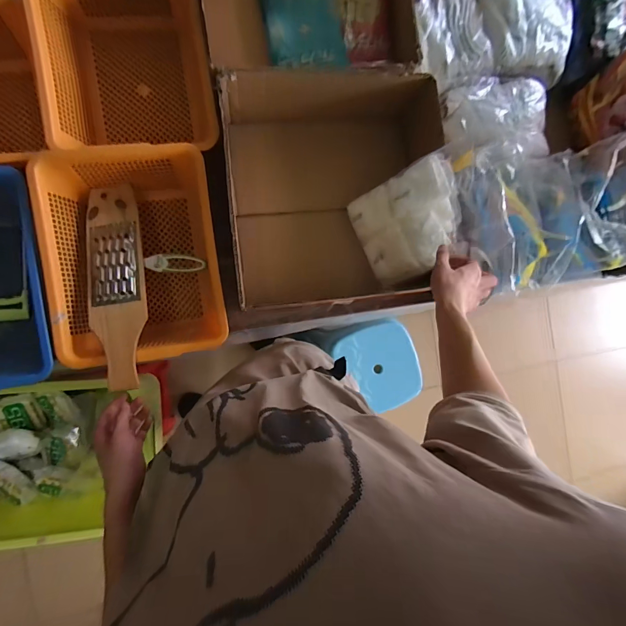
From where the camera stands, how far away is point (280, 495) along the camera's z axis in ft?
0.858

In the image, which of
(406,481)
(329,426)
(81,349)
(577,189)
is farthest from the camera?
(577,189)

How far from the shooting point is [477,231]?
27.09 inches

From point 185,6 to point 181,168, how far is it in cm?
29.6

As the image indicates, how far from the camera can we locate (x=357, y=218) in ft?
2.459

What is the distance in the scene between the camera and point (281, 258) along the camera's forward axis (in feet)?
2.611

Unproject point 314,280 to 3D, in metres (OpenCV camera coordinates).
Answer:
(0.004, -0.075, 0.827)

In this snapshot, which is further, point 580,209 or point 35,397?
point 35,397

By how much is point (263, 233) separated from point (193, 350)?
0.969ft

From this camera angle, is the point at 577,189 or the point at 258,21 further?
the point at 258,21

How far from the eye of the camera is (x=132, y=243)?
656 mm

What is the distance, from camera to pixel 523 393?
1.878 metres

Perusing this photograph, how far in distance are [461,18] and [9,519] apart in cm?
158.7

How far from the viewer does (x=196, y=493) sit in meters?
0.333

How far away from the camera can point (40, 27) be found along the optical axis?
24.11 inches

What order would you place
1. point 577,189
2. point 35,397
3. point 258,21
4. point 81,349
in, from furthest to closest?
1. point 35,397
2. point 258,21
3. point 577,189
4. point 81,349

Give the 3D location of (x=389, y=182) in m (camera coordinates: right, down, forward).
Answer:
(0.150, -0.257, 0.697)

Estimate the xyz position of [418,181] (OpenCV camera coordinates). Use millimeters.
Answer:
(199, -248, 666)

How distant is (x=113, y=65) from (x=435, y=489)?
0.956 m

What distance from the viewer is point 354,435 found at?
0.306 m

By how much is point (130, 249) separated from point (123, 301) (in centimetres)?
9.7

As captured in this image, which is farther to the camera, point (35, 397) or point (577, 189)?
point (35, 397)

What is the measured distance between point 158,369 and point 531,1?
156.3 cm
